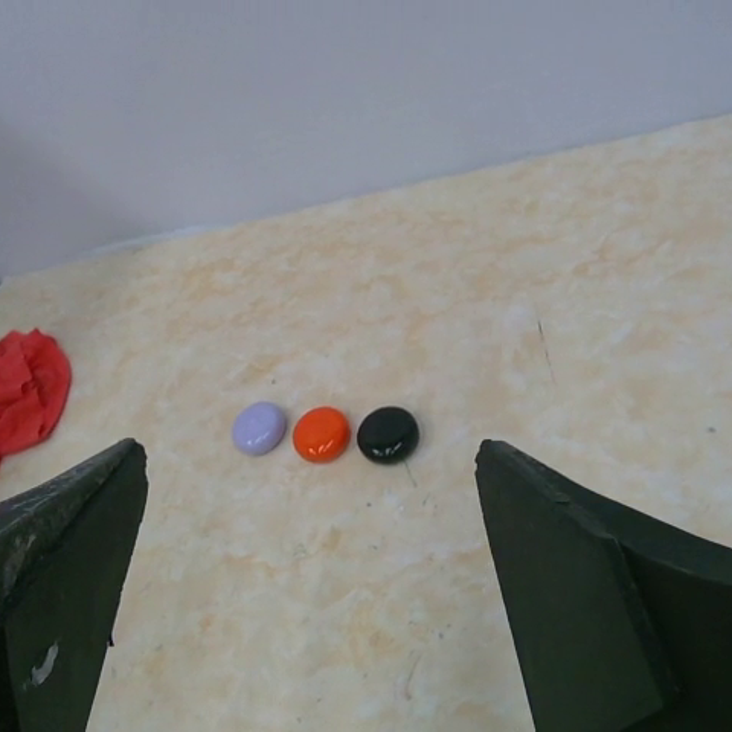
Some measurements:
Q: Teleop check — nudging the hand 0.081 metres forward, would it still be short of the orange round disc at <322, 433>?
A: Yes
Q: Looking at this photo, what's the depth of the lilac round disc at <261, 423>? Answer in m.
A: ~0.517 metres
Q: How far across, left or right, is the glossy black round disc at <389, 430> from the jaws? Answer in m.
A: Right: 0.049 metres
